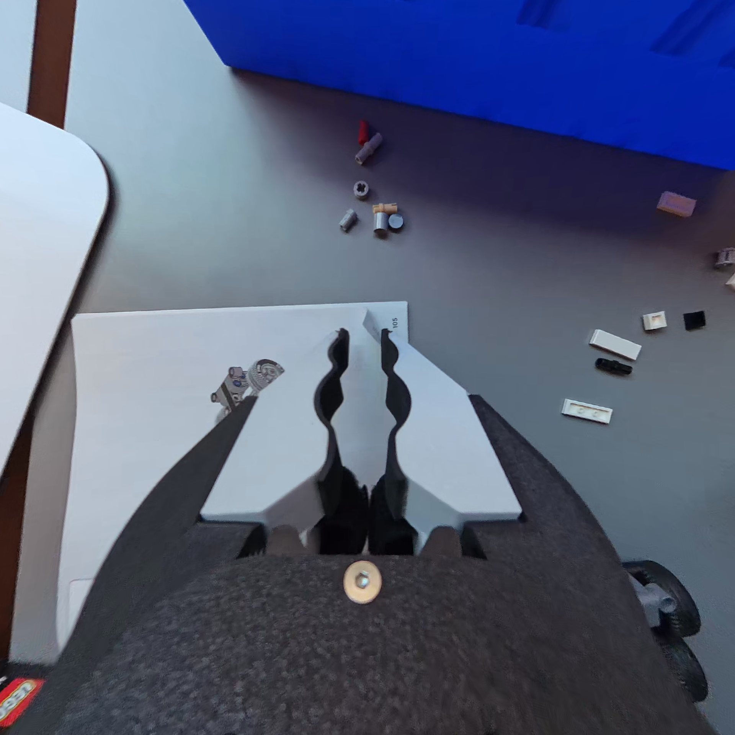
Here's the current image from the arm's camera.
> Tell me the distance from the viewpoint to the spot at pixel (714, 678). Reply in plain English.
The camera sees the spot at pixel (714, 678) at a depth of 171 millimetres.
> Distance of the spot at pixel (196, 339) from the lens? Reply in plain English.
Along the camera's viewing axis, the spot at pixel (196, 339) is 163 millimetres out.
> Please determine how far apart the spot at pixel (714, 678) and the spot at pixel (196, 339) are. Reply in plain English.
Going straight from the spot at pixel (714, 678) to the spot at pixel (196, 339) covers 340 millimetres.
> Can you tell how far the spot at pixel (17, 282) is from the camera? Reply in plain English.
The range from the camera to the spot at pixel (17, 282) is 160 millimetres.
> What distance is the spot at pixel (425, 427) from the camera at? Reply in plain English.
The spot at pixel (425, 427) is at a depth of 85 millimetres.
